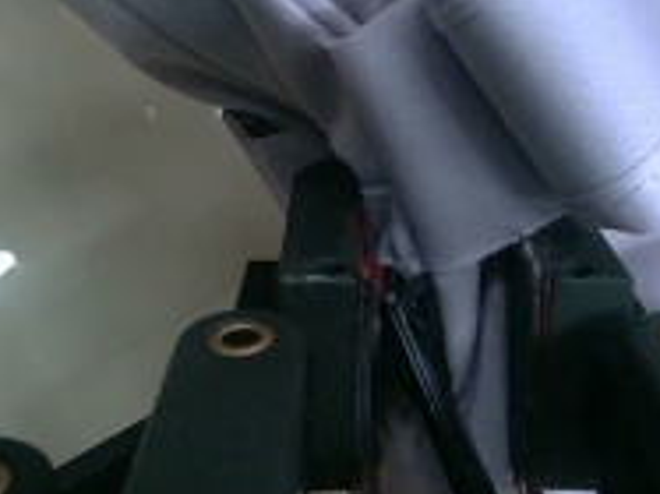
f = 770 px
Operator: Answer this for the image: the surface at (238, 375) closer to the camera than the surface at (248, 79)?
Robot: Yep.
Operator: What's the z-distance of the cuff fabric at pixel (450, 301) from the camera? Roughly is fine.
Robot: About 3 in.
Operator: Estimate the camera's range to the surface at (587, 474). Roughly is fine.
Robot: About 3 in.
